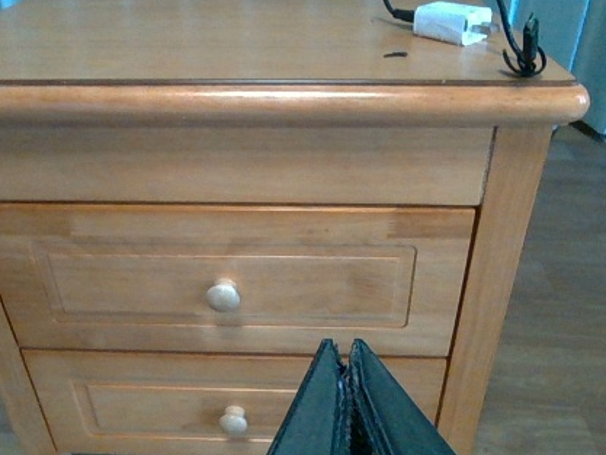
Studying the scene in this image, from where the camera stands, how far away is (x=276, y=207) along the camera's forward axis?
1.353 feet

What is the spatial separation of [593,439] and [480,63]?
1.818 feet

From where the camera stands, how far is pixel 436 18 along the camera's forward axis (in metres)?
0.432

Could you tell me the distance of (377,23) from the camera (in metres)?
0.486

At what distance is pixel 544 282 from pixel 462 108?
70.8cm

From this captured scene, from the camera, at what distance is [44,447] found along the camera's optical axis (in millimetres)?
570

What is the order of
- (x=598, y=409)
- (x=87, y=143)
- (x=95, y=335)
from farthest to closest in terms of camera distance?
1. (x=598, y=409)
2. (x=95, y=335)
3. (x=87, y=143)

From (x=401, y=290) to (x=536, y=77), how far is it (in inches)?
7.07

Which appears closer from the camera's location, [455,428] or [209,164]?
[209,164]

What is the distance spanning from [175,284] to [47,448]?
0.877 ft

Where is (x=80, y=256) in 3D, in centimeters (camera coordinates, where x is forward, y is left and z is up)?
(43.6, 17.0, -2.2)

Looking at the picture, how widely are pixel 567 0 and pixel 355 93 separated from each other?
46.50 inches

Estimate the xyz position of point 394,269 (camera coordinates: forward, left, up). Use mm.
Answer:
(439, -69, -32)

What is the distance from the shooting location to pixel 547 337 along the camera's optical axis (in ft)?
2.846

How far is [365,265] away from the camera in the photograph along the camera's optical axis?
436mm

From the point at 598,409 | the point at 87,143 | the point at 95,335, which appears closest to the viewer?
the point at 87,143

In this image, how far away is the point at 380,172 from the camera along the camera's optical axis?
15.56 inches

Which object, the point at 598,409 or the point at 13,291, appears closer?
the point at 13,291

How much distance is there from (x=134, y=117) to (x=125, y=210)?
0.079 metres

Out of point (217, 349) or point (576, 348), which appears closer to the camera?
point (217, 349)

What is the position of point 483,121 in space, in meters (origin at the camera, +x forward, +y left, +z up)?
(0.364, -0.112, 0.066)

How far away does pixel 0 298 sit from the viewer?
18.18 inches

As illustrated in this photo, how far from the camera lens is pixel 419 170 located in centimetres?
39.4
